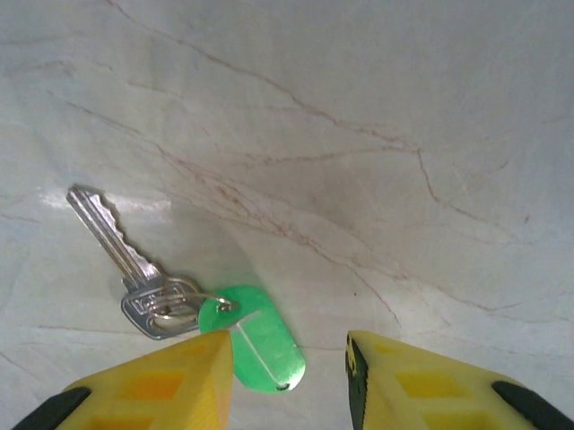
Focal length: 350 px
Input: Sweeping across the image from its left edge, which of the green tag at column 256, row 336 or the silver key at column 126, row 260 would the gripper draw level with first?
Output: The silver key
Input: If the image is revealed gradually from the bottom up, which of the silver key at column 126, row 260 or the green tag at column 256, row 336 appears last?
Output: The silver key
Input: Sweeping a sheet leftward across the whole view, which ends up covered last: the silver key at column 126, row 260 or the green tag at column 256, row 336?
Output: The silver key
